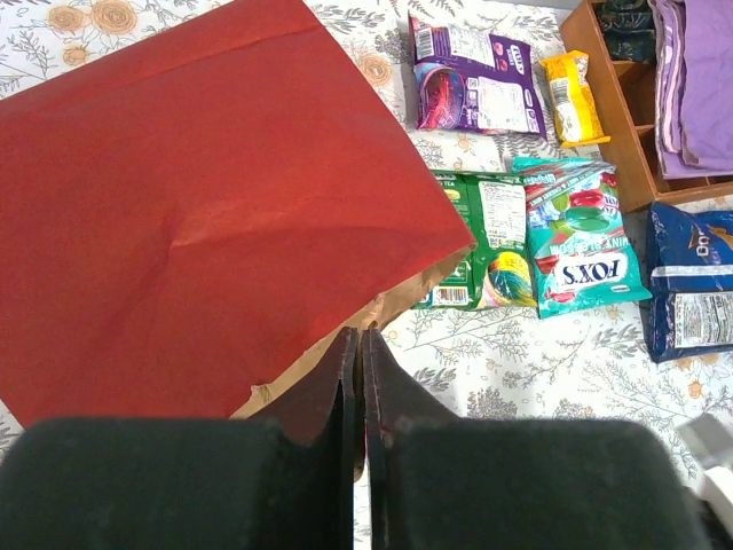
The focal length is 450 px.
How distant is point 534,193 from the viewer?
1.604ft

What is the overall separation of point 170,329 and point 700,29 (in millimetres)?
625

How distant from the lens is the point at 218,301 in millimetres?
240

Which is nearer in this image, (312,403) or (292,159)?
(312,403)

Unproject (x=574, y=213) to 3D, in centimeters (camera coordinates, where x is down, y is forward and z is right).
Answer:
(-7.4, 48.6, 22.5)

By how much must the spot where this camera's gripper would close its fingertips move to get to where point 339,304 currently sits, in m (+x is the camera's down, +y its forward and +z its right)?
(-0.006, 0.097, -0.013)

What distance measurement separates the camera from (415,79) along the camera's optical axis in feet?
1.644

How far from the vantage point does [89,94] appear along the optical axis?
273mm

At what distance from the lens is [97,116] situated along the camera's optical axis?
0.877 ft

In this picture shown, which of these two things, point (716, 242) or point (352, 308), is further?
point (716, 242)

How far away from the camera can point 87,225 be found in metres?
0.249

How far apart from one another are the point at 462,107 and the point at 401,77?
0.077 metres

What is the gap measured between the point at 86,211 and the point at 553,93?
1.665ft

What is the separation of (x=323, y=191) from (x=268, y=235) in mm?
44

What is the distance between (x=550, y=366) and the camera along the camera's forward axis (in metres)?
0.470

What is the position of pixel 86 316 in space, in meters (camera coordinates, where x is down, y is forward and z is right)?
(0.019, 0.237, -0.152)

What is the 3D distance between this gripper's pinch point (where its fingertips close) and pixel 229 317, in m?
0.114

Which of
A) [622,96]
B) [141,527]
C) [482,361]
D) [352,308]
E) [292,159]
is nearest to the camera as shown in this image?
[141,527]

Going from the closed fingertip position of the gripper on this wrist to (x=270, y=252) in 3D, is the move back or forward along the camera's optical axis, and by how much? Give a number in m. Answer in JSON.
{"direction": "forward", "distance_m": 0.103}

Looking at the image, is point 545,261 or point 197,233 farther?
point 545,261

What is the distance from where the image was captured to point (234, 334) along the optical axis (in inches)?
9.32

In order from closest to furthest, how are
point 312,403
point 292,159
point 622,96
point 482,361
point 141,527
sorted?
point 141,527 < point 312,403 < point 292,159 < point 482,361 < point 622,96

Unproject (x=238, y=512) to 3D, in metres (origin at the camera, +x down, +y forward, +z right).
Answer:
(0.016, 0.030, -0.009)

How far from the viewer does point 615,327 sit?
19.75 inches

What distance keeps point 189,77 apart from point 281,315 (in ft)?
0.560

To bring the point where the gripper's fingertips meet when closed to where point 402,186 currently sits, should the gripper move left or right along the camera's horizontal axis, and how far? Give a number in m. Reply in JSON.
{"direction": "right", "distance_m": 0.025}

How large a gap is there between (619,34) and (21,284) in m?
0.636
